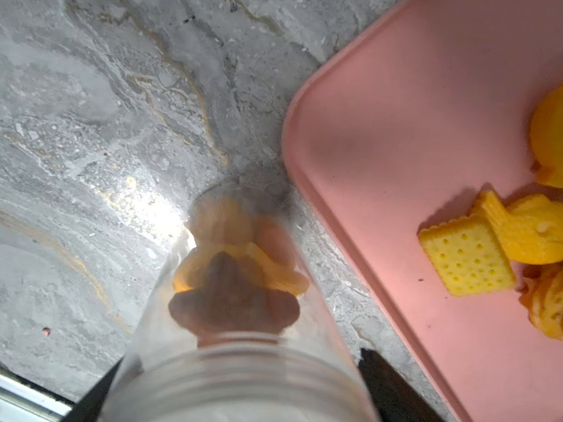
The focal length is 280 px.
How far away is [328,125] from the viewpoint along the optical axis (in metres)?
0.148

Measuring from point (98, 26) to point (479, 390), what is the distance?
0.320m

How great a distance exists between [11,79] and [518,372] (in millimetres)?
356

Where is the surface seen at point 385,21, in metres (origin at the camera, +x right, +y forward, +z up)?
(0.048, 0.137, 0.083)

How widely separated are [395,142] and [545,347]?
7.05 inches

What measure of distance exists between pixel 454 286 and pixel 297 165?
0.380 feet

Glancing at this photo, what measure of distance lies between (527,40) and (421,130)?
59 millimetres

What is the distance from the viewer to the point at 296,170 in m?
0.148

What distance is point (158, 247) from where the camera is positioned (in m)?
0.161

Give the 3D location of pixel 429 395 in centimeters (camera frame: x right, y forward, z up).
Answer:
(10.7, 21.9, -12.7)

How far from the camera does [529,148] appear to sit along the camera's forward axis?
6.47 inches

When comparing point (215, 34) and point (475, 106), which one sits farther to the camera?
point (475, 106)

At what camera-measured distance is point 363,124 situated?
0.151 meters

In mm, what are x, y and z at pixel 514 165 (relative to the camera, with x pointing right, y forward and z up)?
(125, 166, 23)

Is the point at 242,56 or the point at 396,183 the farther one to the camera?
the point at 396,183

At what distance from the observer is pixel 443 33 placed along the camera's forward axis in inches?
5.61

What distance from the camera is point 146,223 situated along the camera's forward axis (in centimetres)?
15.5

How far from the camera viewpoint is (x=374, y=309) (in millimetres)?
191

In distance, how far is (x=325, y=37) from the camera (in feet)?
0.456

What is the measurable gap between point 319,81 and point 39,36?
0.137 metres

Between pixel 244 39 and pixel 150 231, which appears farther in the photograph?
pixel 150 231
